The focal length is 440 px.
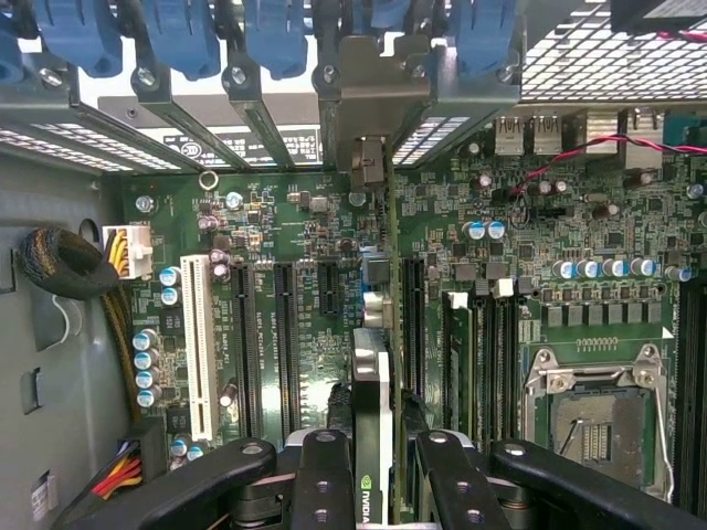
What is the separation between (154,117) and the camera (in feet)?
0.39

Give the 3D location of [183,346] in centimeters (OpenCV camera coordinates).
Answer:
(-8.2, 3.7, 21.0)

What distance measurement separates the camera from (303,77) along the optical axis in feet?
0.32

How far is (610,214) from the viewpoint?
0.21 meters

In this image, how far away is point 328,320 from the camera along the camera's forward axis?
0.701 ft

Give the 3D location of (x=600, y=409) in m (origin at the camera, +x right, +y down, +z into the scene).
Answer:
(0.128, 0.072, 0.223)

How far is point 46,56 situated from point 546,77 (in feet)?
0.47

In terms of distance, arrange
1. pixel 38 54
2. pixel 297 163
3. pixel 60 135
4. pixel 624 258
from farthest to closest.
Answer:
pixel 624 258 > pixel 297 163 > pixel 60 135 > pixel 38 54

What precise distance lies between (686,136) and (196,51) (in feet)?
0.76

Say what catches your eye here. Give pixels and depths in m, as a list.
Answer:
- motherboard [277,221]: 0.209 m
- gpu [373,381]: 0.131 m

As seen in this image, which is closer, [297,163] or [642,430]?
[297,163]

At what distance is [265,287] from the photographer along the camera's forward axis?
0.21 metres

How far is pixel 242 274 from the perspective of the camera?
0.21 metres

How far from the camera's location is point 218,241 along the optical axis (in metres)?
0.21

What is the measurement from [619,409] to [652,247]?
85mm

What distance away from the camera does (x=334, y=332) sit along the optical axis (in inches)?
8.43

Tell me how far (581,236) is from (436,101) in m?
0.15

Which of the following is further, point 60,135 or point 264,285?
point 264,285
